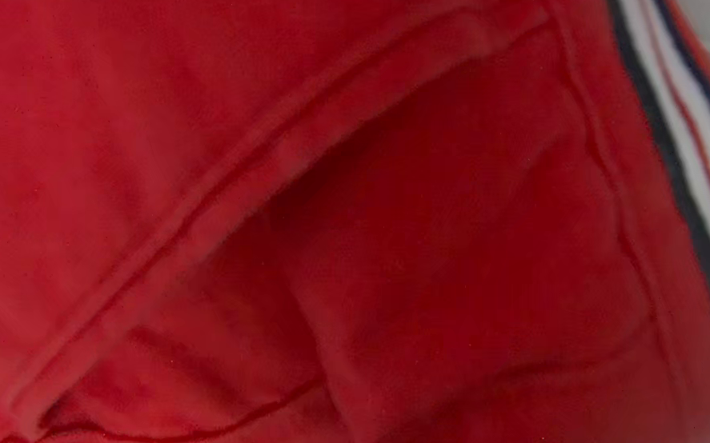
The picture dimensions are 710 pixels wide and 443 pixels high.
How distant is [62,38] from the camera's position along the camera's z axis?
6.8 centimetres

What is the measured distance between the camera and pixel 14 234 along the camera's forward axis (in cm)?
8.2

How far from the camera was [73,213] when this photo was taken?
76 mm

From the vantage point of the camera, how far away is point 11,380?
9.0 cm

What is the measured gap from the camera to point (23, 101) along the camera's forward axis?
0.074 m

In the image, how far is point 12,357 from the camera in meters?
0.089
